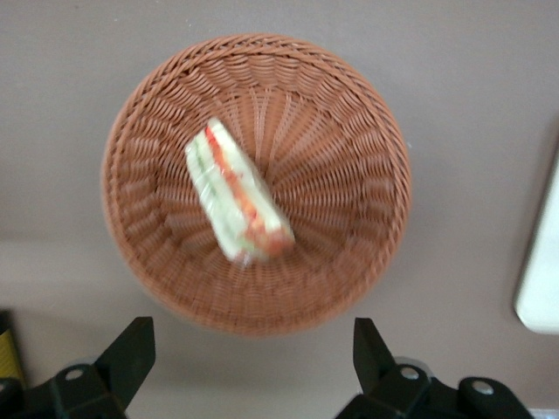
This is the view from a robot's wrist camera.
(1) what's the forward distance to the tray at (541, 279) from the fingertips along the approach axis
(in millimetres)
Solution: 225
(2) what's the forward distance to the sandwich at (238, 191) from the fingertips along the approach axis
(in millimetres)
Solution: 122
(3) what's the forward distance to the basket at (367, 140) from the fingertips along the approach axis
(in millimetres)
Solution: 181
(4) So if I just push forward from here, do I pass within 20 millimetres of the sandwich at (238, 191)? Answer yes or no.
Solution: No.
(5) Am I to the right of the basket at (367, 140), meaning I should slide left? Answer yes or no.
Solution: No.
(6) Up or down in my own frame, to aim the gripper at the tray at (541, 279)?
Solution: down
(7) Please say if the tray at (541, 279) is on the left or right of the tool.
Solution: right
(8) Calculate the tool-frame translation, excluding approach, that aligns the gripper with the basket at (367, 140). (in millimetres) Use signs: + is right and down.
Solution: [96, -94]
